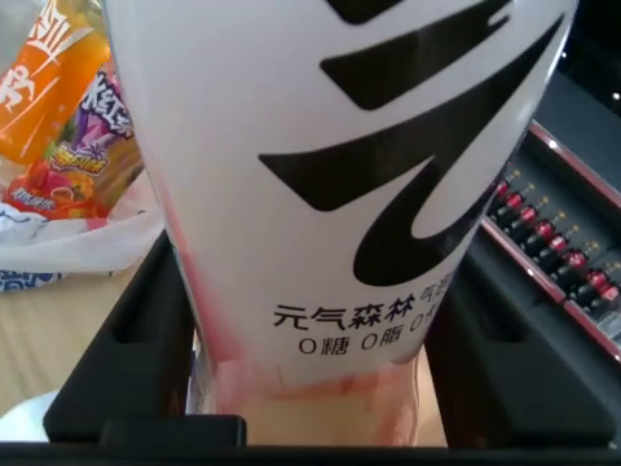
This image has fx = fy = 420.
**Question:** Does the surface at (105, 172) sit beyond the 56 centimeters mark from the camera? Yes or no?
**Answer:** no

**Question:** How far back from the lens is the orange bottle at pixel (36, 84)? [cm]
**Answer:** approx. 29.2 centimeters

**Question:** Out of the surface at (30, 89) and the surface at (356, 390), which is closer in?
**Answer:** the surface at (356, 390)

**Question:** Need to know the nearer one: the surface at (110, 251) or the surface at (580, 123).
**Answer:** the surface at (110, 251)

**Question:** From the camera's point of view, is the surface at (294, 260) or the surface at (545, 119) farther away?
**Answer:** the surface at (545, 119)

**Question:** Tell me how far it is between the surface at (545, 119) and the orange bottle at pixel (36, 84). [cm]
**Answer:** approx. 212.4 centimeters

